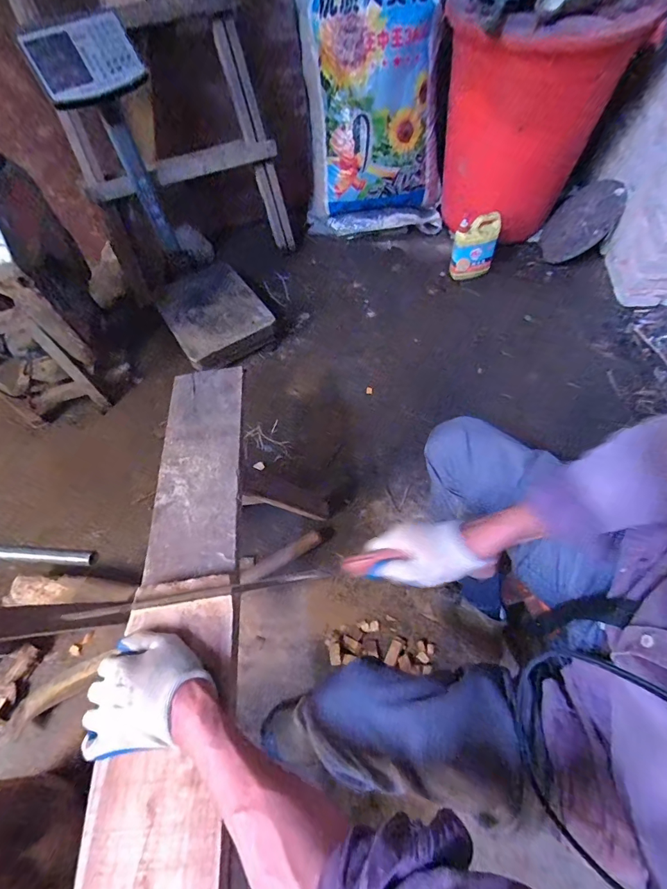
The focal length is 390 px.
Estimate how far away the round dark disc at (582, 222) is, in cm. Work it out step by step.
Opposite edges: (544, 261), (622, 183)
Physical size ≈ 37.3 cm
Size in the image = √((622 - 544)² + (261 - 183)²) = 110 px
Distance = focal length × physical size / size in the image = 390 × 37.3 / 110 = 132.2 cm
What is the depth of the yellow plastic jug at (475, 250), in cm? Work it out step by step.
Opposite edges: (481, 214), (466, 280)
Physical size ≈ 23.9 cm
Size in the image = √((481 - 466)² + (280 - 214)²) = 68 px
Distance = focal length × physical size / size in the image = 390 × 23.9 / 68 = 137.1 cm
